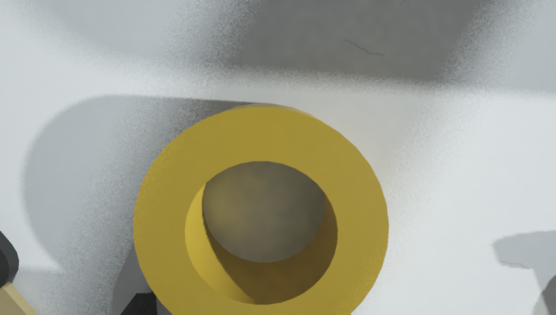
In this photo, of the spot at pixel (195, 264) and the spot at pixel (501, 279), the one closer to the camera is the spot at pixel (195, 264).
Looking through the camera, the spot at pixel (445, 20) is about 84 mm away.
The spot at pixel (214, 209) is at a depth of 92 mm.
